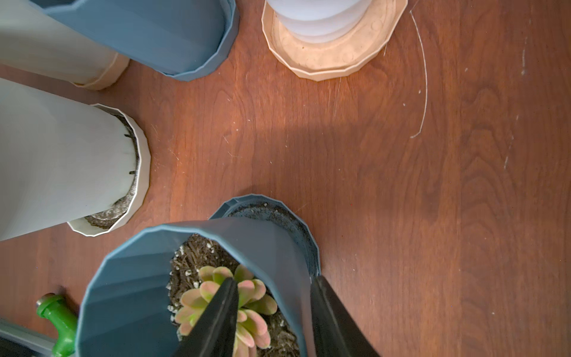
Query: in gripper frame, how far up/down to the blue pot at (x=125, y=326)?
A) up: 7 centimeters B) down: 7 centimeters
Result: B
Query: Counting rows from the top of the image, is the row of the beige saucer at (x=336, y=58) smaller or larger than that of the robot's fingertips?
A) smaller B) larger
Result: A
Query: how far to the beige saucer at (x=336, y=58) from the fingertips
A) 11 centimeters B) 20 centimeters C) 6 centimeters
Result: B
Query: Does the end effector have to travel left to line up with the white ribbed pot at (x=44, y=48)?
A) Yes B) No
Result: A
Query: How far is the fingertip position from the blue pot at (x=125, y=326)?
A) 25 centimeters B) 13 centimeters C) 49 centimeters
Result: B
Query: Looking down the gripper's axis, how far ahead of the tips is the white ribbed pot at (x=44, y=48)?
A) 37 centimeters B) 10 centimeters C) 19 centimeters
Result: C
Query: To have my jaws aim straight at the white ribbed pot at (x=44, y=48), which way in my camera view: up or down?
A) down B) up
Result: B
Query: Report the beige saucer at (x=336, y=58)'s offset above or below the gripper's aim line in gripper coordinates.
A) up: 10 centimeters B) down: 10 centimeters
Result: A
